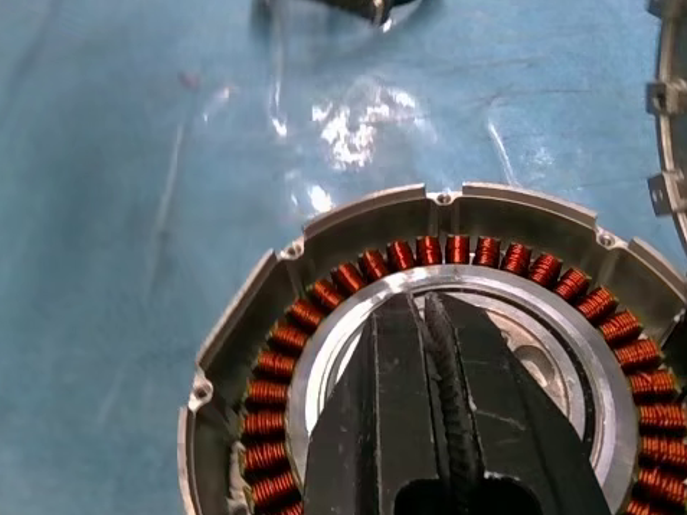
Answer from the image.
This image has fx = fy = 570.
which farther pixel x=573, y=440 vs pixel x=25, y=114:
pixel x=25, y=114
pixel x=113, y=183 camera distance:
177 mm
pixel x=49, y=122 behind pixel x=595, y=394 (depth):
103 mm
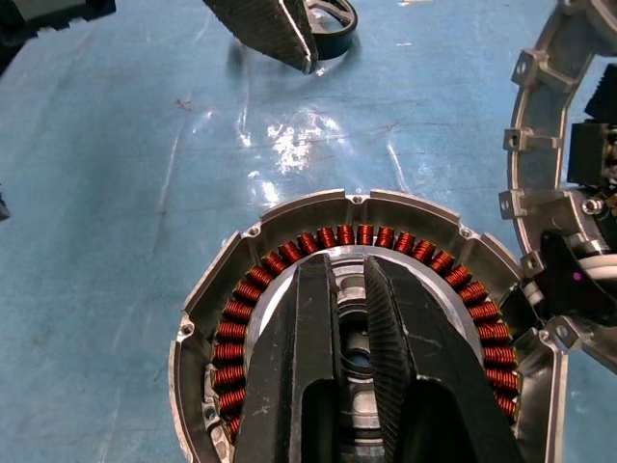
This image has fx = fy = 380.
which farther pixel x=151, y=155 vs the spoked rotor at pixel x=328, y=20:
the spoked rotor at pixel x=328, y=20
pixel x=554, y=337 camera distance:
90 mm
